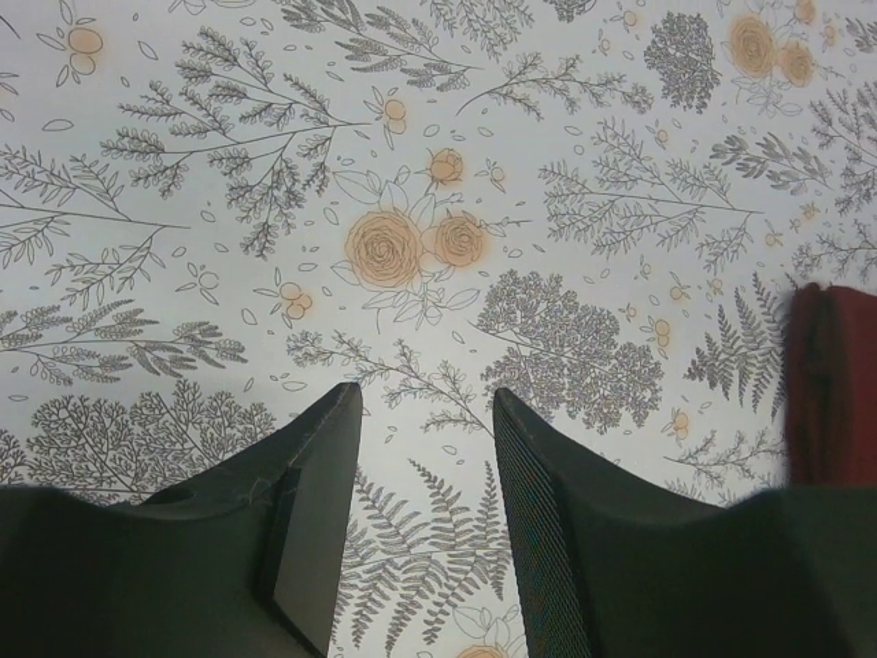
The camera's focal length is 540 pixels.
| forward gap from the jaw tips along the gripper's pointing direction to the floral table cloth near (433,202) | 5.9 in |
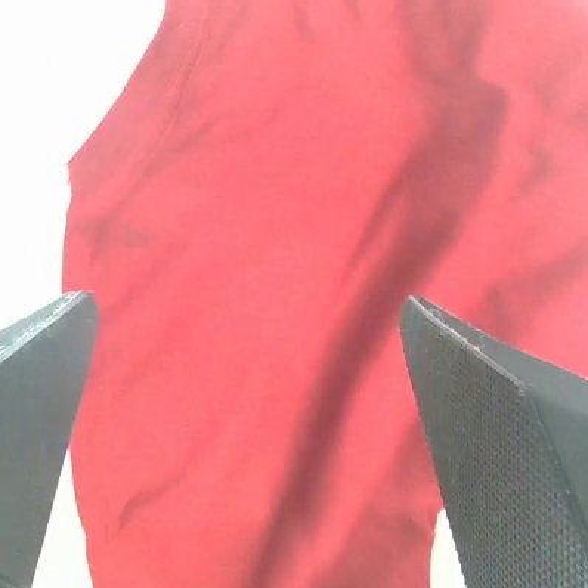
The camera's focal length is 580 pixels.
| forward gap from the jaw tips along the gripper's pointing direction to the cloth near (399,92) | 5.9 in |
